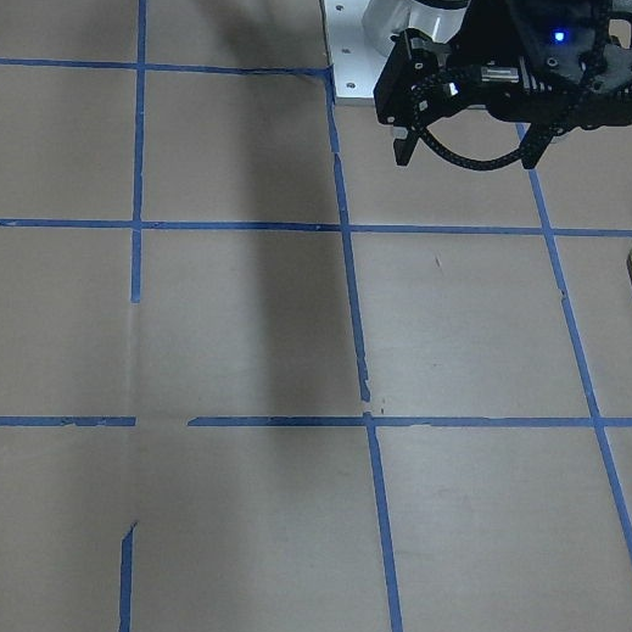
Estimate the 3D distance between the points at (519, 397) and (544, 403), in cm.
2.5
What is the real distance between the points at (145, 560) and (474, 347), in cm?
41.3
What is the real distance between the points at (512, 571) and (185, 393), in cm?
35.4
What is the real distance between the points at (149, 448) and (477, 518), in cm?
32.6
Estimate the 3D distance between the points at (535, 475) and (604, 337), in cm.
18.7
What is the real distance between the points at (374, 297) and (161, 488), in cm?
31.8
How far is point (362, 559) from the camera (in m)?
0.80
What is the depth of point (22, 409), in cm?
85.4
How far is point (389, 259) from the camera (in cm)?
96.2
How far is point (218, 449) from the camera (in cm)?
83.9
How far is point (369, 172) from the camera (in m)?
1.03
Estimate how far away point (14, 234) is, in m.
0.96
